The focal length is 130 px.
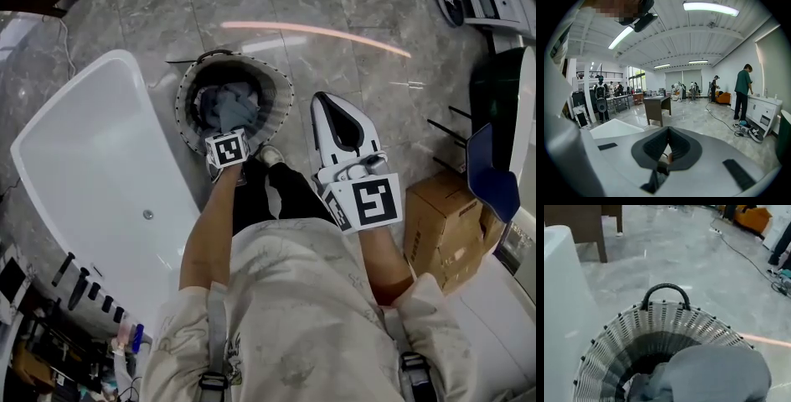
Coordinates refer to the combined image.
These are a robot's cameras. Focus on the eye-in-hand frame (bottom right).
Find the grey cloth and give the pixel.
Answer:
[709,384]

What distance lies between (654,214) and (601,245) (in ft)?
6.141

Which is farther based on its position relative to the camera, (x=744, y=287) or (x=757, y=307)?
(x=744, y=287)

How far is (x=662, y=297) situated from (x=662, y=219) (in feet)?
6.316

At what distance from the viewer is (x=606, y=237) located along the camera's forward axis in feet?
5.106

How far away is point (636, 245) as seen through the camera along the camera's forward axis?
1.444 metres

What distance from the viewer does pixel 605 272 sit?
3.577 feet

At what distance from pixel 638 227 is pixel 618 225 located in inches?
13.48

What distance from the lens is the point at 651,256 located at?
1.318m

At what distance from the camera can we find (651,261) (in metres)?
1.264

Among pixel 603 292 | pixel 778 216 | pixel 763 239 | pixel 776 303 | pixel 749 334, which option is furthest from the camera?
pixel 763 239

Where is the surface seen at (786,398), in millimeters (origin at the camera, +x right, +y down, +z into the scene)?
(758, 601, 504)

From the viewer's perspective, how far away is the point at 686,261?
1333mm

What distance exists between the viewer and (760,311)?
0.997 m

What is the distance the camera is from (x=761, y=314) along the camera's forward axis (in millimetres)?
971

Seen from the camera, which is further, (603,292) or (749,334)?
(603,292)

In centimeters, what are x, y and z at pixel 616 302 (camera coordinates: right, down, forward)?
(-33.8, -1.4, 89.2)

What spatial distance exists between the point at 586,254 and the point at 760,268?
2.061m
